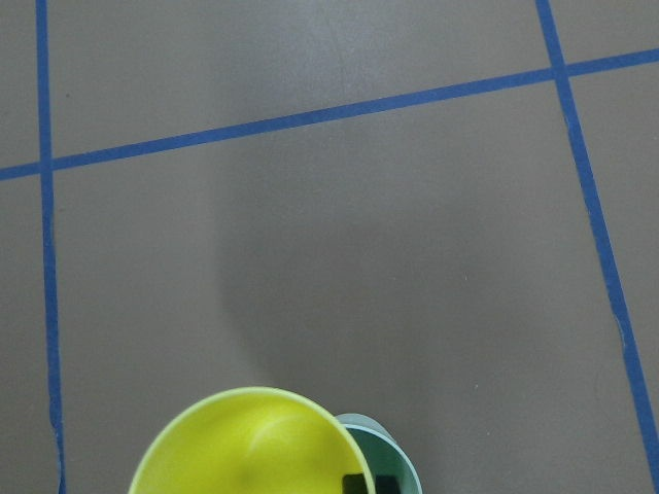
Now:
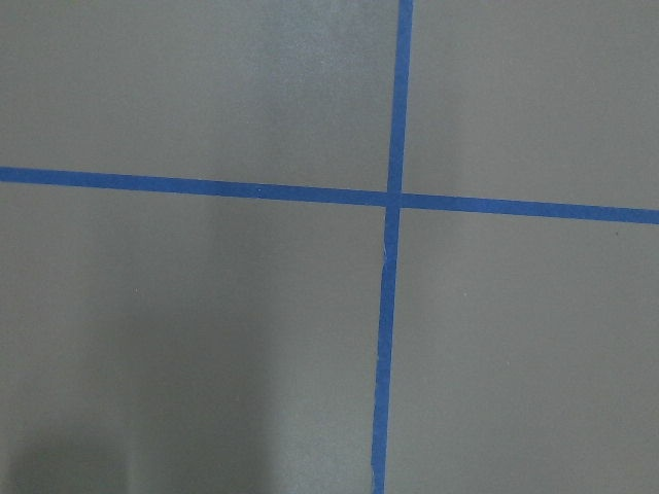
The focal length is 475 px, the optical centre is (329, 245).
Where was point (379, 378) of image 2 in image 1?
[604, 234]
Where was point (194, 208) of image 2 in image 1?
[389, 121]
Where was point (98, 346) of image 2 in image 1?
[333, 259]
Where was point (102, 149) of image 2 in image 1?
[298, 92]
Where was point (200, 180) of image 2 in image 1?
[388, 96]
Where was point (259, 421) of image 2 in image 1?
[499, 298]
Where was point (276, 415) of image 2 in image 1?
[513, 289]
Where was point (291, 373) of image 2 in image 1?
[517, 246]
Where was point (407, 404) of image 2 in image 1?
[639, 253]
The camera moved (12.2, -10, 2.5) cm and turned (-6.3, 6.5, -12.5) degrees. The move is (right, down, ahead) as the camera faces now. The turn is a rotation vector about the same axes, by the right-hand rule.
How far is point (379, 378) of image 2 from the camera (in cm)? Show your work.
Match in image 1: (604, 234)
Lens distortion: small
Without the rotation = (604, 234) rotated by (6.3, -6.5, 12.5) degrees = (539, 235)
Parallax in x = 539 - 379 = 160 px
Pixels from centre = 539 - 329 = 210 px
Depth = (focal length * move right - pixels from centre * move ahead) / parallax = (475 * 12.2 - 210 * 2.5) / 160 = (5795 - 525) / 160 = 5270 / 160 = 32.9 cm
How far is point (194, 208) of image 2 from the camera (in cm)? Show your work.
Match in image 1: (389, 121)
Lens distortion: small
Without the rotation = (389, 121) rotated by (6.3, -6.5, 12.5) degrees = (368, 76)
Parallax in x = 368 - 194 = 174 px
Pixels from centre = 368 - 329 = 39 px
Depth = (focal length * move right - pixels from centre * move ahead) / parallax = (475 * 12.2 - 39 * 2.5) / 174 = (5795 - 97.5) / 174 = 5697.5 / 174 = 32.7 cm
